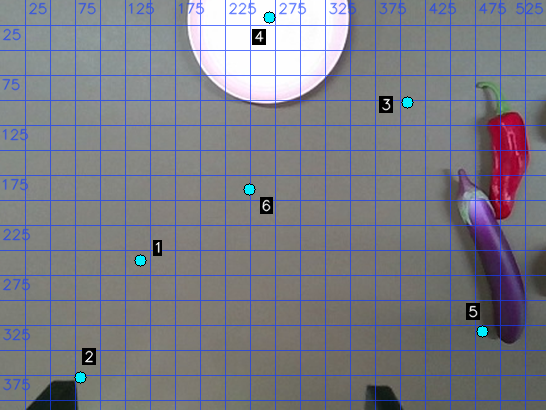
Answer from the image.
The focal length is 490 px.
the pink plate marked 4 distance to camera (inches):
24.6
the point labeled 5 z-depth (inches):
27.3
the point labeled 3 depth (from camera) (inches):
25.5
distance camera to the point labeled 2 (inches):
28.0
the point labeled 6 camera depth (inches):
26.2
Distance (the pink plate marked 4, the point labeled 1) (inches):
14.5
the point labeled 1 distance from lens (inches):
26.9
